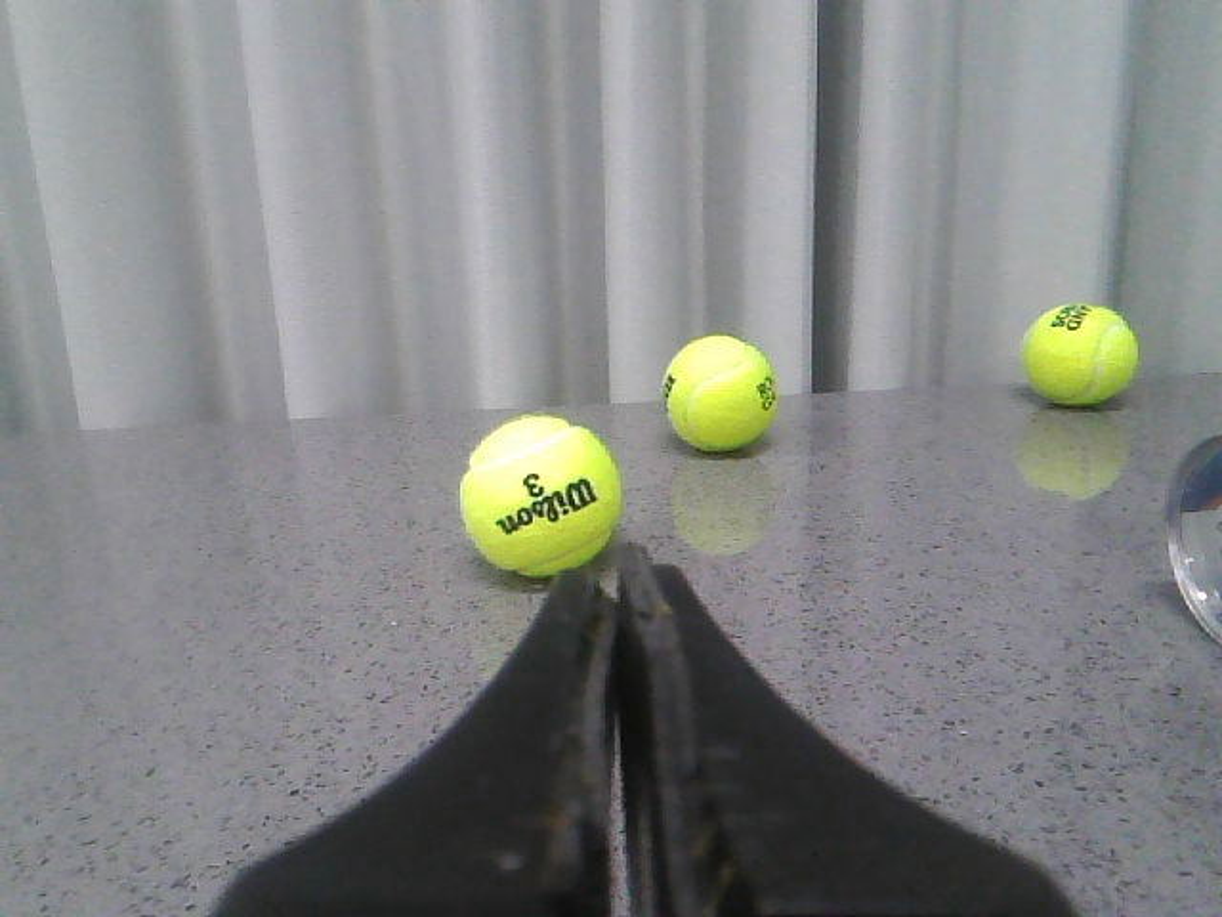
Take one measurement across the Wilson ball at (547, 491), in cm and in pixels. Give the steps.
True span ≈ 6.7 cm
Endpoints: (464, 523), (616, 466)
Apparent span = √((616 − 464)² + (523 − 466)²) = 162 px
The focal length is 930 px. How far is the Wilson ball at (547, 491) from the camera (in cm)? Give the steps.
Depth = focal length × true span / apparent span = 930 × 6.7 / 162 = 38.5 cm
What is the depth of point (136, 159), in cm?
63.5
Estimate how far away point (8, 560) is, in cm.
44.9
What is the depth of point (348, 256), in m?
0.662
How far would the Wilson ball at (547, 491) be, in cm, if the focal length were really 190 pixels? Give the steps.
Depth = focal length × true span / apparent span = 190 × 6.7 / 162 = 7.9 cm
